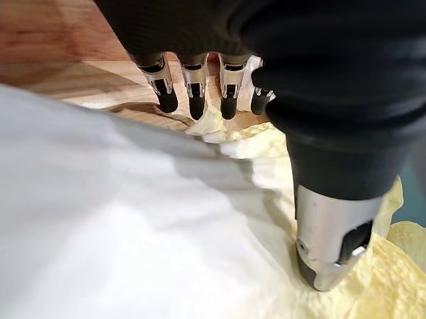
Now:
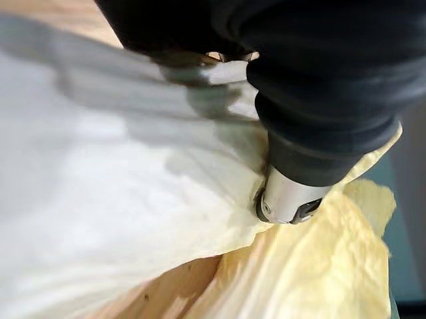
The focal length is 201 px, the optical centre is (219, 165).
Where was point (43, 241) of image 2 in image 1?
out of view
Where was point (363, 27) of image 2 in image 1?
on the gripper
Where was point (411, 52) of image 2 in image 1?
on the gripper
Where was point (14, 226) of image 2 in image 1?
out of view
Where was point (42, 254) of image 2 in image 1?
out of view
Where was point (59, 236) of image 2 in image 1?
out of view
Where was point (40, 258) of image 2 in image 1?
out of view
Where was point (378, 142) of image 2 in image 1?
on the gripper
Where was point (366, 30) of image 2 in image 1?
on the gripper
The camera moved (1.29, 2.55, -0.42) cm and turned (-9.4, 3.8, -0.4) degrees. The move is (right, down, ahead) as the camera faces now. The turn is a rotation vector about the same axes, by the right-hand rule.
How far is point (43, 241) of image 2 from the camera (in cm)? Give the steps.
Same point in image 1: out of view, so can't triangulate
Estimated depth ≈ 8.3 cm
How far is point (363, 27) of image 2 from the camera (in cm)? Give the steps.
Same point in image 1: it moves with the camera, so can't triangulate
Estimated depth ≈ 4.4 cm
